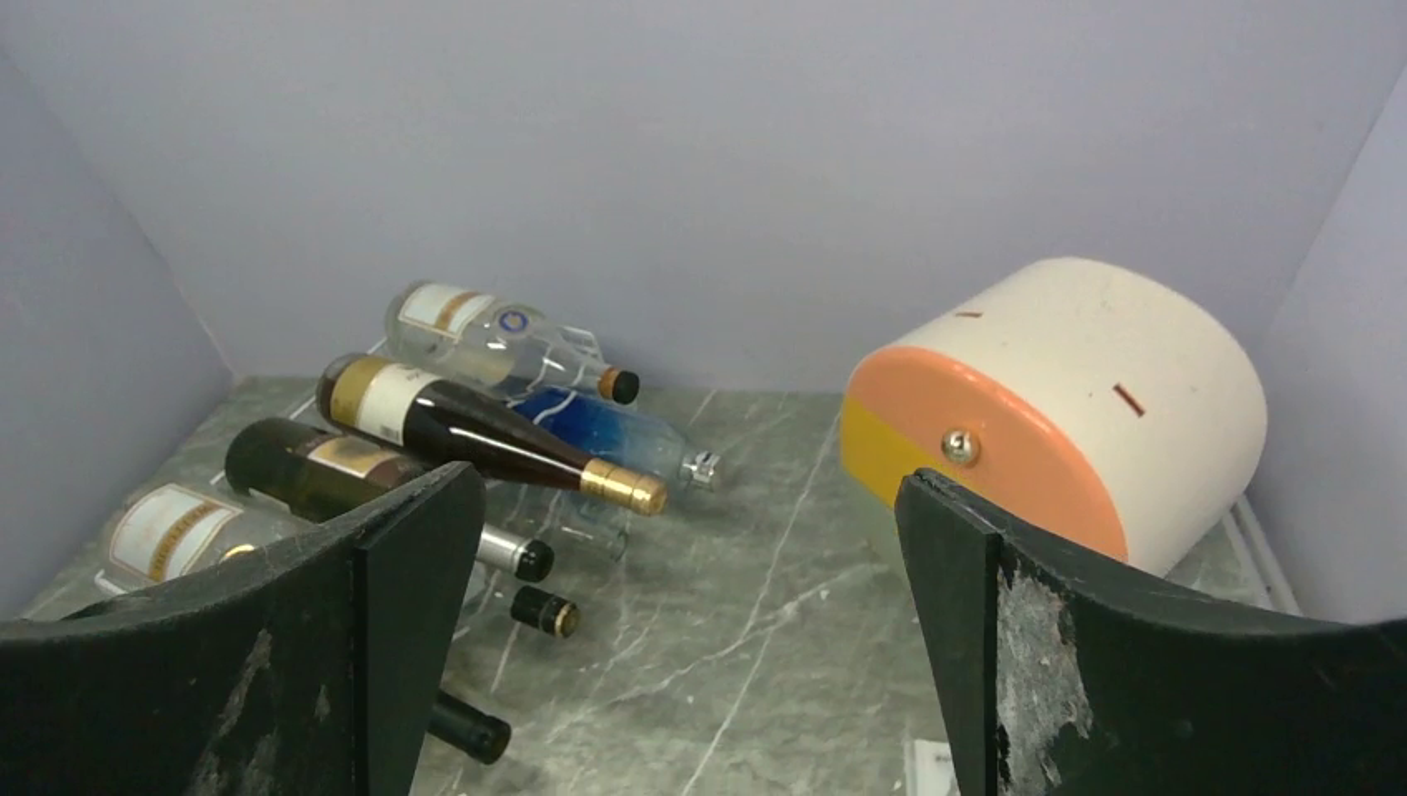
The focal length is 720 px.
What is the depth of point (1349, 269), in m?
0.55
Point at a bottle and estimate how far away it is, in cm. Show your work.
Location: (384, 398)
Edges: (481, 472), (505, 406)
Apparent size = √((505 - 481)² + (472 - 406)²) = 70 px
Real size ≈ 5.6 cm
Depth = focal length × real size / apparent size = 720 × 5.6 / 70 = 57.6 cm
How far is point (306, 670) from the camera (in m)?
0.09
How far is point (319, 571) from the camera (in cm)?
9.1
